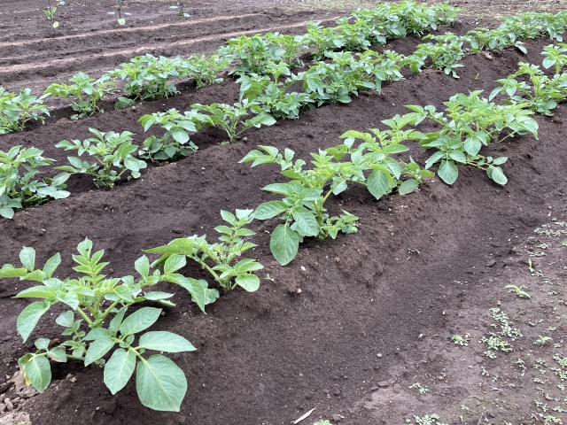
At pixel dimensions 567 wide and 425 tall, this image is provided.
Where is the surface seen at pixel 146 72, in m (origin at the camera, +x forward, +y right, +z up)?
(4.54, -1.29, 1.33)

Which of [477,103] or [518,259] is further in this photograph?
[477,103]

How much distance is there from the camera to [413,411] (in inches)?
81.5

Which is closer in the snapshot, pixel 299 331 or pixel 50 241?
pixel 299 331

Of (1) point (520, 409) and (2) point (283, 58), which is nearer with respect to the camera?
(1) point (520, 409)

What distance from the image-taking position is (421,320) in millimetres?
2666

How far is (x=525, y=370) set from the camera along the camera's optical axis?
2.22 meters

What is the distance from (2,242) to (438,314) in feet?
8.99

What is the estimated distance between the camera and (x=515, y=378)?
2176mm

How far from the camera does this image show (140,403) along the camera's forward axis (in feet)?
6.35

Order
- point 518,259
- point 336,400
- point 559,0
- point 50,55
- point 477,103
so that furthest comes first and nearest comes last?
point 559,0 > point 50,55 > point 477,103 > point 518,259 > point 336,400

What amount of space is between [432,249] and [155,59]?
3180 millimetres

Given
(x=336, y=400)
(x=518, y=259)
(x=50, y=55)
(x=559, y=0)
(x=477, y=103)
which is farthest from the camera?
(x=559, y=0)

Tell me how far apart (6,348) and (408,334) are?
2000mm

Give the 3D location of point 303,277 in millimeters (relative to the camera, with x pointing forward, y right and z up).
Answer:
(2578, 107, -349)

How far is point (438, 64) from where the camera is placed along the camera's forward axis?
18.8ft

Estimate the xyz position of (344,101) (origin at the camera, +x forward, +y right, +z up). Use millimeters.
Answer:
(4801, 606, 1110)

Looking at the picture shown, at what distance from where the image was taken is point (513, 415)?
6.55ft

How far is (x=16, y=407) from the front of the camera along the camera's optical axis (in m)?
1.95

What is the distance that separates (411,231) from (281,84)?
2408 millimetres

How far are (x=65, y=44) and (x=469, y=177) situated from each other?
6.55m

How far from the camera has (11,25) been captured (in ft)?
28.1

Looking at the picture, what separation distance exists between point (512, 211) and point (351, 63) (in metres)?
2.13
